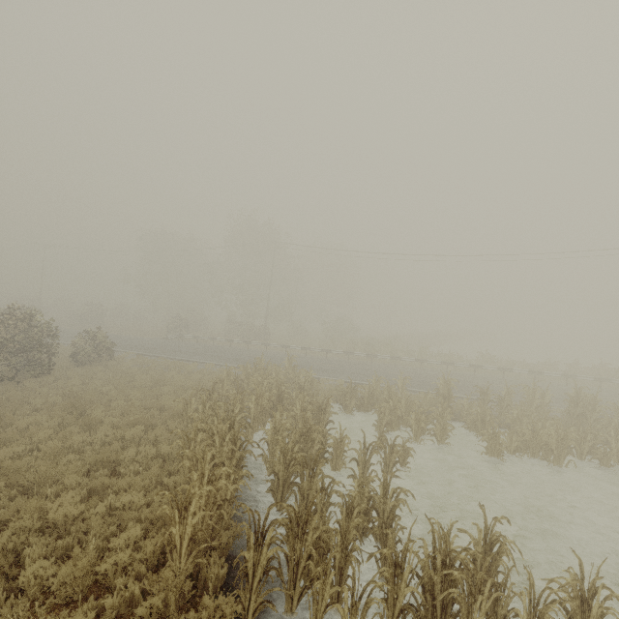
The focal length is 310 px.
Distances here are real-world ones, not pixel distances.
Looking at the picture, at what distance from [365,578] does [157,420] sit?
29.4 ft

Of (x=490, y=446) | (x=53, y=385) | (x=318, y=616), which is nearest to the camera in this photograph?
(x=318, y=616)

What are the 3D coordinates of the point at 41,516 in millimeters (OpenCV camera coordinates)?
(-5505, 4255, 6348)

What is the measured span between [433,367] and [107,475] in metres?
24.8

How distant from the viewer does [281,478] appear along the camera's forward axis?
295 inches

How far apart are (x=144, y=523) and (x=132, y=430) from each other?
4.36 m

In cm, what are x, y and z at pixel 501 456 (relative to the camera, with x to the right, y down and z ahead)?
(665, 507, 1072)

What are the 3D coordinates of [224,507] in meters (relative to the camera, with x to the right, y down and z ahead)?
(-1.78, 4.16, 6.50)

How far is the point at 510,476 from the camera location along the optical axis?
1084 cm

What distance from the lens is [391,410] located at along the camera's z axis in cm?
1291

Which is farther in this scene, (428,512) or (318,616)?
(428,512)

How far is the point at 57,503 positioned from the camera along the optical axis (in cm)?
632

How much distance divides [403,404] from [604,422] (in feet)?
25.7

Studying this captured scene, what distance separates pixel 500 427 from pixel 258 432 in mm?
10734

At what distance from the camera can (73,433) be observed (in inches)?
404

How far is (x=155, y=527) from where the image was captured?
19.4 ft

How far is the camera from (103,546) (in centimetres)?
580

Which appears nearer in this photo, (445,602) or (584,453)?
(445,602)

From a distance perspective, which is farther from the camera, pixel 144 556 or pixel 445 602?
pixel 144 556

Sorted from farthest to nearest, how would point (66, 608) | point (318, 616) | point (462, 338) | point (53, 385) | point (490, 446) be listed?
1. point (462, 338)
2. point (53, 385)
3. point (490, 446)
4. point (66, 608)
5. point (318, 616)

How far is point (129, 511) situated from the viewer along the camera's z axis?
6.52 meters
